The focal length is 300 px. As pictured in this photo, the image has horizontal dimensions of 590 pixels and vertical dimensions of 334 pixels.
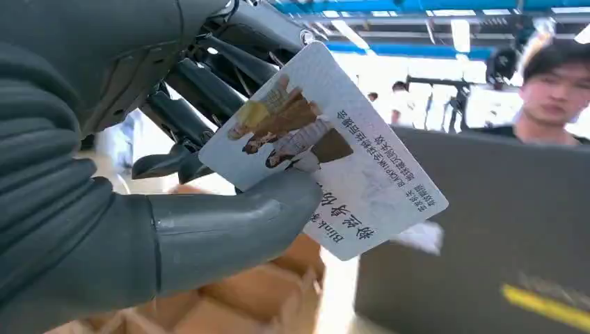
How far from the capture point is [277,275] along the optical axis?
249 millimetres

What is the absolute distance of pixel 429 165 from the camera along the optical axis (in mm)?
282

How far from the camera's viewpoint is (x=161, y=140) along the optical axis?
2.865ft

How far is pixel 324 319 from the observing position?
1.259ft

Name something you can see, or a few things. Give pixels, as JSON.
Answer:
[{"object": "card", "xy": [327, 154]}]

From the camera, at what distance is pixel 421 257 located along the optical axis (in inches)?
12.31

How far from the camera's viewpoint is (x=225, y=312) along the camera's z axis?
0.291 metres

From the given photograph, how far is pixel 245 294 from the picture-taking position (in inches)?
10.73

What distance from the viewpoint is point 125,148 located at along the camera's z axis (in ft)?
2.989
